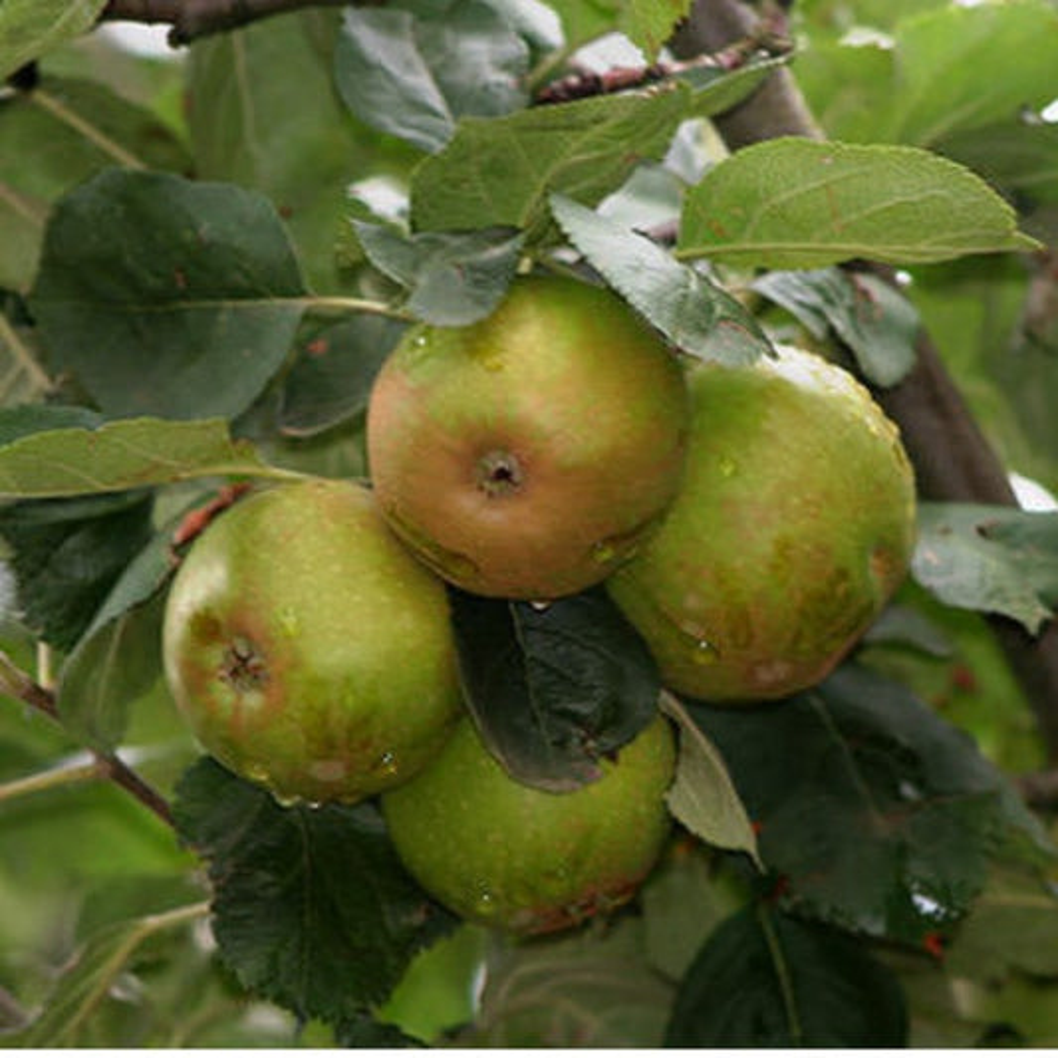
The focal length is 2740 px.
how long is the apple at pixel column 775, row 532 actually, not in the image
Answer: 7.5 cm.
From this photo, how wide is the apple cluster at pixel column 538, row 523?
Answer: 15.8 cm.
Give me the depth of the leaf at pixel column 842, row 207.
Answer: 55.2 cm.
